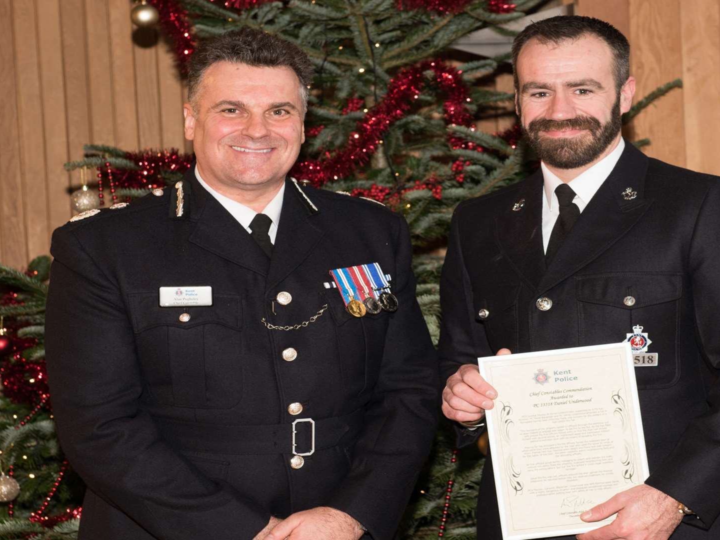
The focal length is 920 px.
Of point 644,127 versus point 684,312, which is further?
point 644,127

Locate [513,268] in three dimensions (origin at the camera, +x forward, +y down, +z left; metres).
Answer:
(2.20, 0.00, -0.37)

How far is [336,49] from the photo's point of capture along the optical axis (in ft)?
12.3

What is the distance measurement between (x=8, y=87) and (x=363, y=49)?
2.16 m

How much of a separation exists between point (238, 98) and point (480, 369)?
2.89ft

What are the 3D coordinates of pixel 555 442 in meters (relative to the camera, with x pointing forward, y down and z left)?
(1.95, 0.37, -0.42)

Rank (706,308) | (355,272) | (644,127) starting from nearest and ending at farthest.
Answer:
(706,308), (355,272), (644,127)

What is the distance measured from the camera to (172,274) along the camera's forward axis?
7.19 feet

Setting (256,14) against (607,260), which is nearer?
(607,260)

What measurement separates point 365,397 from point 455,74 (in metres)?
1.72

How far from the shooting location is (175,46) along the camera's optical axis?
3814 millimetres

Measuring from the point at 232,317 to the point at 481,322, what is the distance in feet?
2.02

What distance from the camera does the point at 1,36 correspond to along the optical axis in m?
4.78

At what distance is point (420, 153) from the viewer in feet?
12.8

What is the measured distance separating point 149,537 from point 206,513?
0.21 meters

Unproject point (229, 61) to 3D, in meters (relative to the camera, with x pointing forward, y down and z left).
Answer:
(2.26, -0.51, 0.32)

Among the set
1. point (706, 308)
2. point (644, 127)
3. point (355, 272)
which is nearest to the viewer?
point (706, 308)

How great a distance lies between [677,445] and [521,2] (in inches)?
92.4

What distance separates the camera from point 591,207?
211 cm

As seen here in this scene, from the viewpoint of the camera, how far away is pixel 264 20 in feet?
11.9

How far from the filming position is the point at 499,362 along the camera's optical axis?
1981mm

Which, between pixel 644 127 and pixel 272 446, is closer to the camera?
pixel 272 446

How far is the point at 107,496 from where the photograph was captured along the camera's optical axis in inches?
84.3
